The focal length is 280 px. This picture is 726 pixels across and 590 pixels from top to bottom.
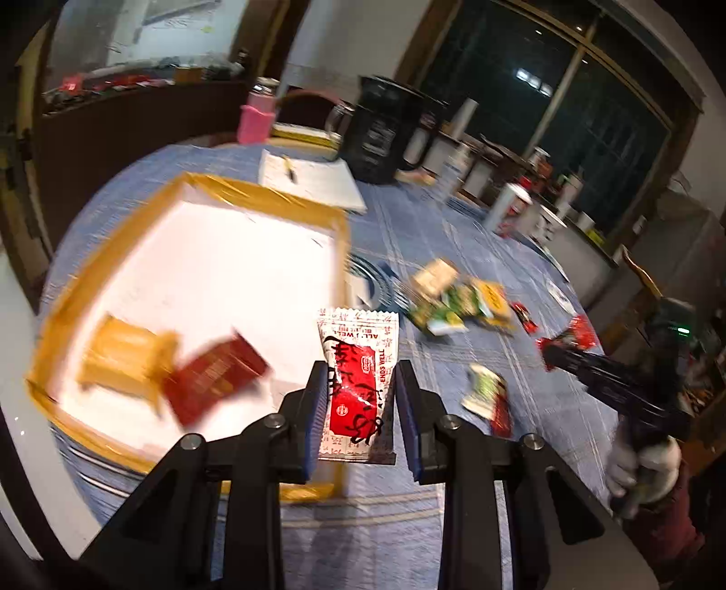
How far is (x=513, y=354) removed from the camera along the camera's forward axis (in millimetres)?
337

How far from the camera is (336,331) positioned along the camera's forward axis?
0.125 m

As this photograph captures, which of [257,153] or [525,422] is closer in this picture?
[525,422]

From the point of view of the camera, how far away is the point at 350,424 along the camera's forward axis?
4.17 inches

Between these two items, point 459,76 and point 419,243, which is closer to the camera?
point 419,243

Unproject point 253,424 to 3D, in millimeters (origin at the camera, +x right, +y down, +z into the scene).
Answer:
(-32, 38, 74)

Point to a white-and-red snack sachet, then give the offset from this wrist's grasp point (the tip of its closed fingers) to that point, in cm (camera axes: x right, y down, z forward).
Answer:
(359, 386), offset (0.0, 0.2, -1.7)

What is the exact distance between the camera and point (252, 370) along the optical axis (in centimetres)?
16.6

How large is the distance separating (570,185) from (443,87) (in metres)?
0.978

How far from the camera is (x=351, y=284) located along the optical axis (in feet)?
1.029

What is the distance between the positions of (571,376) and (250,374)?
0.479 metres

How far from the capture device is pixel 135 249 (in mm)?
218

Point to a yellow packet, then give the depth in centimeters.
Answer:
(125,359), 12.7 centimeters

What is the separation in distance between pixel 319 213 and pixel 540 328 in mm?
414

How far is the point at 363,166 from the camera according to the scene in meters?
0.543

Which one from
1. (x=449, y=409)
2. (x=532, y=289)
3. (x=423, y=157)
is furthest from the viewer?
(x=423, y=157)

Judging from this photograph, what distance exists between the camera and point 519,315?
1.351ft

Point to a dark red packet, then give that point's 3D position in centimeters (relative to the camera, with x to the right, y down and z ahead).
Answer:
(213, 377), at (-9.2, 5.0, 15.4)

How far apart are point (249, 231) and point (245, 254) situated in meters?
0.044

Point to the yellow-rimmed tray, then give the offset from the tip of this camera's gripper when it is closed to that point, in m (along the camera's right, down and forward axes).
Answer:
(254, 193), offset (-0.132, -0.168, 0.185)

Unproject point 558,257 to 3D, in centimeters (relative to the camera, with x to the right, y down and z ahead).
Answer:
(130.0, -27.4, 147.9)

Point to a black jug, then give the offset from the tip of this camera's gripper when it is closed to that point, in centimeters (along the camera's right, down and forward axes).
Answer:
(377, 127), offset (3.5, -38.2, 35.7)
